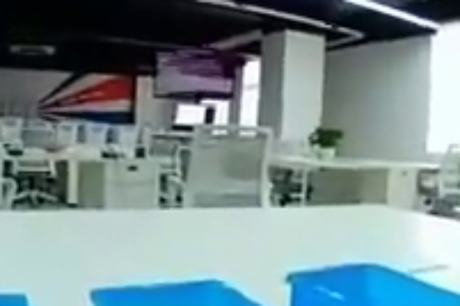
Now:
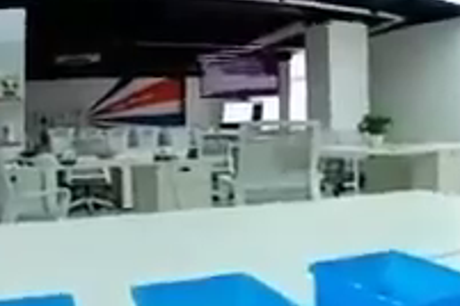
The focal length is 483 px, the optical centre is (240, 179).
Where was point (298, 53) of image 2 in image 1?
[254, 60]
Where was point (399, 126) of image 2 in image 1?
[350, 141]
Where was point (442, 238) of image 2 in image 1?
[415, 254]
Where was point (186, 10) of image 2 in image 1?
[146, 8]
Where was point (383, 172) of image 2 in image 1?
[331, 185]
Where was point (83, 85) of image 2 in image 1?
[35, 77]
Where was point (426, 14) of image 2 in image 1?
[387, 32]
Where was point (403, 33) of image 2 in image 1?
[362, 49]
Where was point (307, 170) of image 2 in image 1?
[259, 177]
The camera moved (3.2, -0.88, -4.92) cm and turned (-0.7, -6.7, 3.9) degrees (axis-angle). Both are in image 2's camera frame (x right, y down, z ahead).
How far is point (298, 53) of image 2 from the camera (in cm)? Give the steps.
Match in image 1: (254, 60)
Lens distortion: small
With the camera's turn undone = (254, 60) rotated by (0.7, 6.7, -3.9) degrees = (303, 50)
Parallax in x = 303 - 298 = 5 px, too small to triangulate
Estimated depth ≈ 483.3 cm
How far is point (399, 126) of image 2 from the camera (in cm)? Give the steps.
Match in image 1: (350, 141)
Lens distortion: too large to triangulate
Estimated depth ≈ 551.3 cm
